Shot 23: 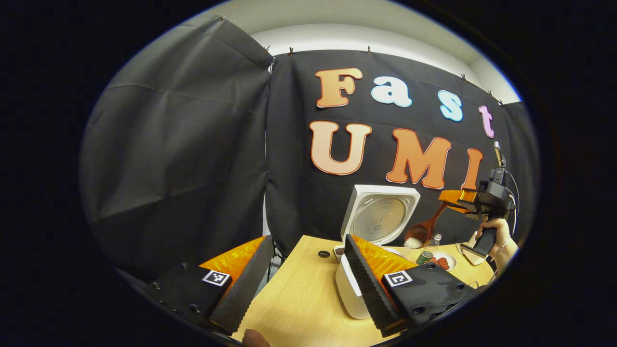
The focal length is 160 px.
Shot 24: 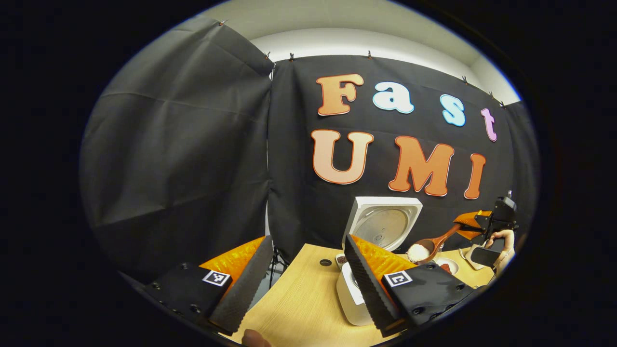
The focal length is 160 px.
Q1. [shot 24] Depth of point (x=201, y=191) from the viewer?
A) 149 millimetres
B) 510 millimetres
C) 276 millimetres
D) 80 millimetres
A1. B) 510 millimetres

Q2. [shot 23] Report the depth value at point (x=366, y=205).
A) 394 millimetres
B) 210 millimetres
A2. A) 394 millimetres

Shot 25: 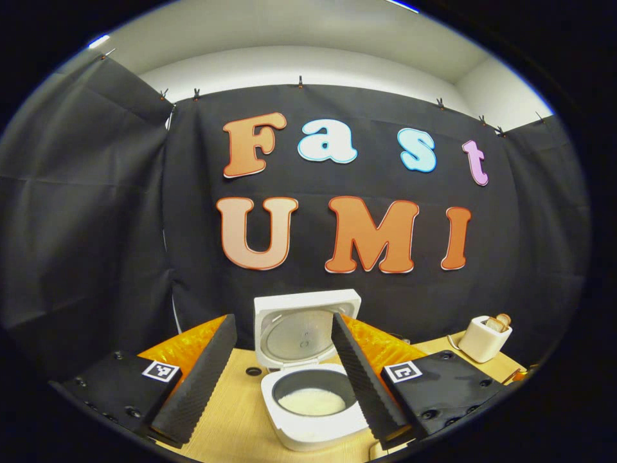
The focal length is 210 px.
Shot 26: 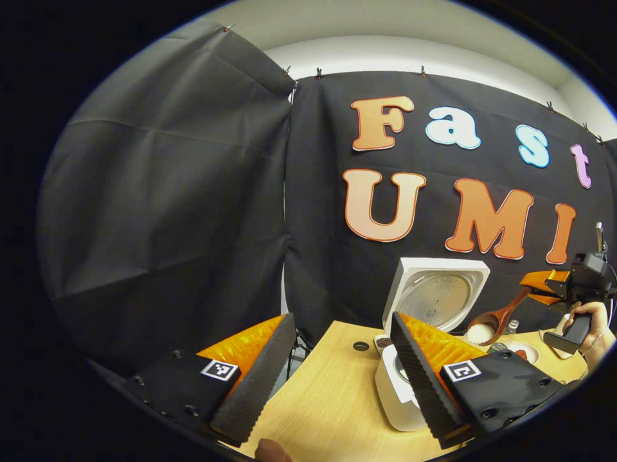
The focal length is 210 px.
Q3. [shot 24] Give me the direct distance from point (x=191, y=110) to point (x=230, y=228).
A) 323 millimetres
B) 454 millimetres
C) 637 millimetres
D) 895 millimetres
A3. C) 637 millimetres

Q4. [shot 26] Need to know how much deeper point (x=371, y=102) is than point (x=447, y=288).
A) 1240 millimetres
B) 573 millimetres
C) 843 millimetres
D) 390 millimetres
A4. D) 390 millimetres

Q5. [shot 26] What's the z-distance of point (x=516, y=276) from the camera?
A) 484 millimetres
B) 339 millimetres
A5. A) 484 millimetres

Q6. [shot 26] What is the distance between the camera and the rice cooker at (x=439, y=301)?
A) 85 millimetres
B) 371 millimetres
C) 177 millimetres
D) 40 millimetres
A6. B) 371 millimetres

